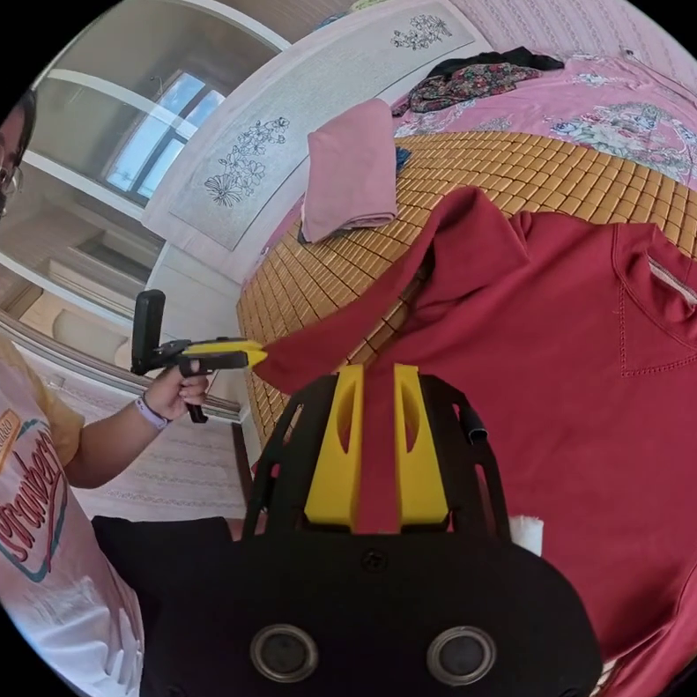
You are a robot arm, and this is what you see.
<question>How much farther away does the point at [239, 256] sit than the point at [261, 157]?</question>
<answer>7.4 inches</answer>
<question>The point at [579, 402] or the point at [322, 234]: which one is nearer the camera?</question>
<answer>The point at [579, 402]</answer>
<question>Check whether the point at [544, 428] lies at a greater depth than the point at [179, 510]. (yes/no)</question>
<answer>No</answer>
